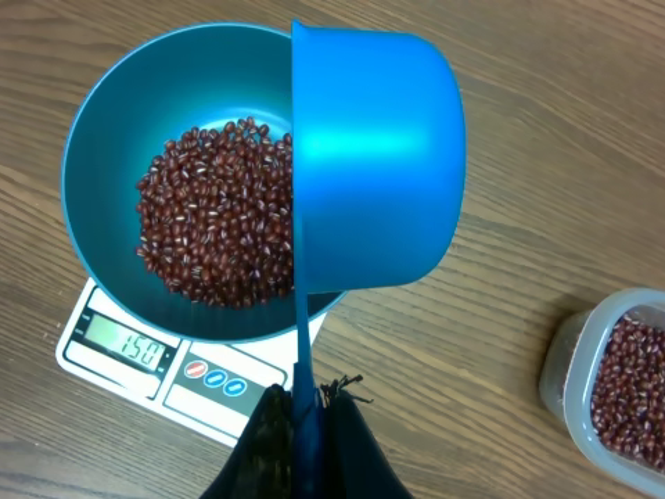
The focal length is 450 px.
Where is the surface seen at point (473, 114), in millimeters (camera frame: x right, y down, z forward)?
(111, -107, 358)

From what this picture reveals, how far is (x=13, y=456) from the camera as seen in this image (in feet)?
0.968

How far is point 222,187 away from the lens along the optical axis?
26.9cm

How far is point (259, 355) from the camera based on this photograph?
300 millimetres

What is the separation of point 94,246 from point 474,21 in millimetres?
332

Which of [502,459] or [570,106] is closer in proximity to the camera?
[502,459]

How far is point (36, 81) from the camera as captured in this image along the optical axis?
1.054ft

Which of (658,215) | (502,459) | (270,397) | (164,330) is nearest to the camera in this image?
(270,397)

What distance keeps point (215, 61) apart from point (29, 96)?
0.547 ft

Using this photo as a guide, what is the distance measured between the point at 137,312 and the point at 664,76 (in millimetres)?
446

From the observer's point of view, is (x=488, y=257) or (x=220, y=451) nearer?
(x=220, y=451)

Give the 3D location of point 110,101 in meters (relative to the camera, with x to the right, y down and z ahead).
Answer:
(-0.119, -0.079, 0.235)

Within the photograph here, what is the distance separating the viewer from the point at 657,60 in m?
0.383

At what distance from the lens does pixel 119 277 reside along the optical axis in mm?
234

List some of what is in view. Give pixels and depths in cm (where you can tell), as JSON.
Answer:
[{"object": "beans", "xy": [214, 208], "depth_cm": 26.4}, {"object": "small blue scoop", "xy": [376, 158]}, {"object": "tub", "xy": [657, 381], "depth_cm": 32.1}]

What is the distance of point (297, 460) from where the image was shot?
2.85 inches

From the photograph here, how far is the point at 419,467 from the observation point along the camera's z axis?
0.326 meters

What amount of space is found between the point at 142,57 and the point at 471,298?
10.69 inches
